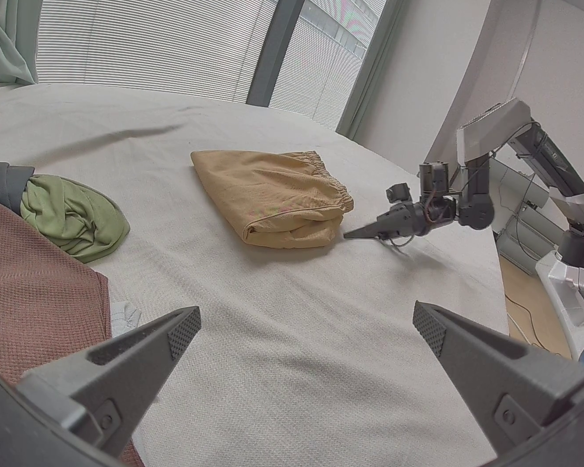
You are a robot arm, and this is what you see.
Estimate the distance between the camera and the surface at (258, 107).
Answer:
48.5in
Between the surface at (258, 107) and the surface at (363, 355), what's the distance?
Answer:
53.9in
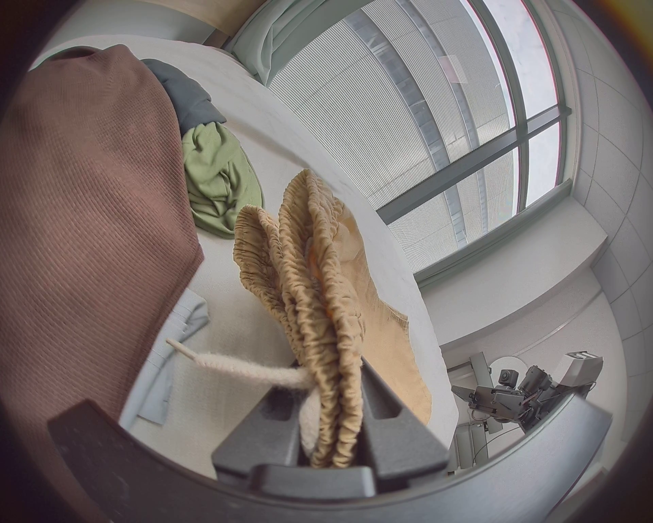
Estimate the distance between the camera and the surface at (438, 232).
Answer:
62.8in
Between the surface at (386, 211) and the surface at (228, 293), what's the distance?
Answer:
59.1in
